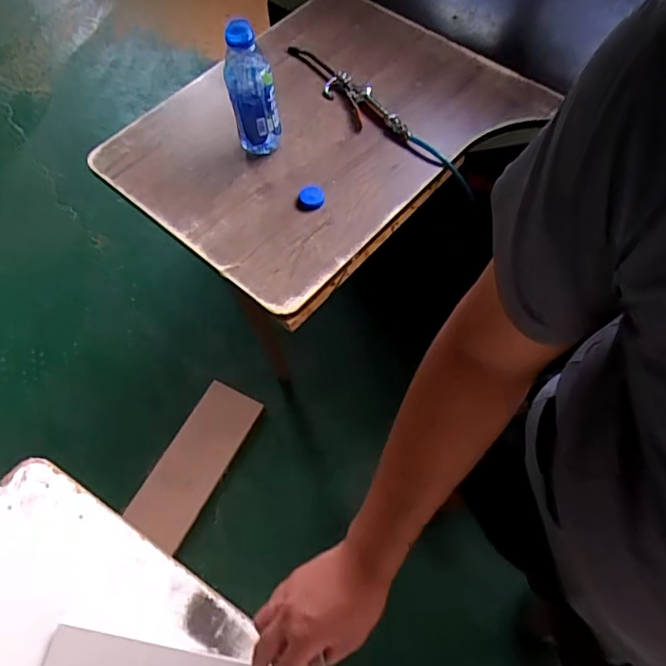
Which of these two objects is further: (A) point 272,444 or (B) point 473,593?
(A) point 272,444

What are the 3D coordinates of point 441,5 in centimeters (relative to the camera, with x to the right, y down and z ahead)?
(20.8, -62.9, 101.1)

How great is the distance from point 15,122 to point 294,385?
1597 millimetres

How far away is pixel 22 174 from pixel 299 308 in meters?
1.67

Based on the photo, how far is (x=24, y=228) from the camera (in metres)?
1.80

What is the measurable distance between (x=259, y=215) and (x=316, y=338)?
1.779 ft

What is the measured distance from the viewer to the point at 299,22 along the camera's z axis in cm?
99.0

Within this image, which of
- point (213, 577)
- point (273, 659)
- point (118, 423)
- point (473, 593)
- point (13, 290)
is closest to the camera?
point (273, 659)

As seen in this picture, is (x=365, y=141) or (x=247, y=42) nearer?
(x=247, y=42)

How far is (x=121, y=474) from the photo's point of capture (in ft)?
4.75

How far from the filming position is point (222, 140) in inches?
35.93

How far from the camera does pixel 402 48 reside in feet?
3.02

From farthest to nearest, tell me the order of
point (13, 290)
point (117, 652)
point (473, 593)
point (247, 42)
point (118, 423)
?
1. point (13, 290)
2. point (118, 423)
3. point (473, 593)
4. point (247, 42)
5. point (117, 652)

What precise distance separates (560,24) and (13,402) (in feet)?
5.12

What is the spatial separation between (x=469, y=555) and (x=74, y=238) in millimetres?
1556

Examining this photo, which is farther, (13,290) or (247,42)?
(13,290)

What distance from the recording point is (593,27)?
983 millimetres

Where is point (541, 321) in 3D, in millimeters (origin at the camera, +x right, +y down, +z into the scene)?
(136, -8, 350)

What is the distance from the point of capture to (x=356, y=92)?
2.931 ft

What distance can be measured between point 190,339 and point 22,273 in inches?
24.28

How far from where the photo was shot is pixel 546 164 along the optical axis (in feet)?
0.96

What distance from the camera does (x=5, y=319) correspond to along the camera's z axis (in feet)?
5.61

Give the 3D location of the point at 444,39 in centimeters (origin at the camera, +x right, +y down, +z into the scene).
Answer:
(19.8, -52.1, 93.6)
